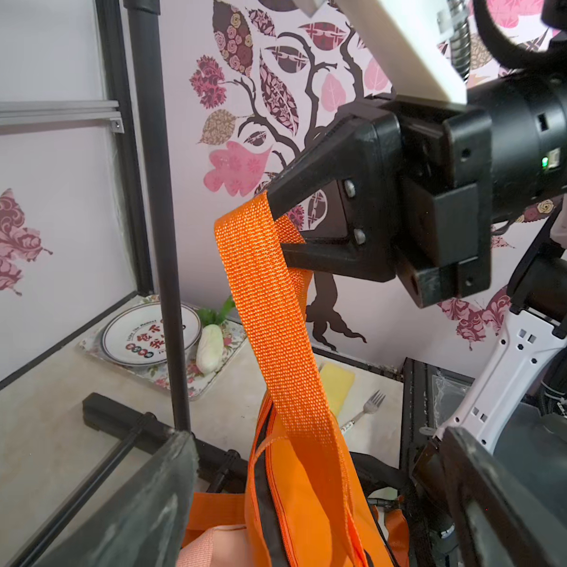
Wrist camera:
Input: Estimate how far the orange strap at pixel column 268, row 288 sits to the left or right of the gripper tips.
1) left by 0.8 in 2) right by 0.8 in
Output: 1)
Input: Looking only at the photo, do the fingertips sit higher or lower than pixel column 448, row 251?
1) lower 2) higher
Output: 1)
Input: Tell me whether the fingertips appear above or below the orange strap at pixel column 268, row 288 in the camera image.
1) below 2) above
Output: 1)
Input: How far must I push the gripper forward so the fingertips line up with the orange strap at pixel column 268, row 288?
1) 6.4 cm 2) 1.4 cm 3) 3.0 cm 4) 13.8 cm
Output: 1)
